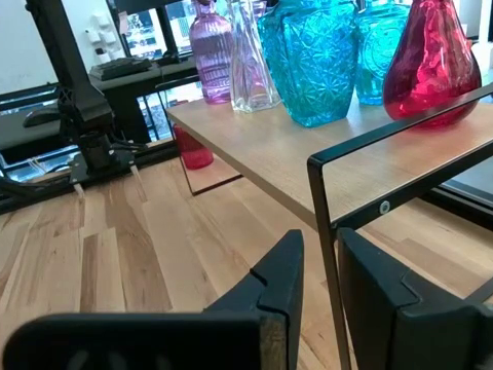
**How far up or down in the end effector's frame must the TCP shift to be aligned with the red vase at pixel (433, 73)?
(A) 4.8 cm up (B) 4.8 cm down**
(A) 4.8 cm up

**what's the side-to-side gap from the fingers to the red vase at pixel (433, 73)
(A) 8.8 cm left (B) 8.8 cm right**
(B) 8.8 cm right

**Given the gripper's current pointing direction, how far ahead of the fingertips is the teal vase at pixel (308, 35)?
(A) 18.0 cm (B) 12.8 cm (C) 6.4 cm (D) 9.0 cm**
(A) 18.0 cm

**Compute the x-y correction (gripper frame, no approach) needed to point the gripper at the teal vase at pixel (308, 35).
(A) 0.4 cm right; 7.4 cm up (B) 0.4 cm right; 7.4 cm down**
(A) 0.4 cm right; 7.4 cm up

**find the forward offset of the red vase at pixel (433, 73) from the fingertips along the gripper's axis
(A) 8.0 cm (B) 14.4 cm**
(B) 14.4 cm

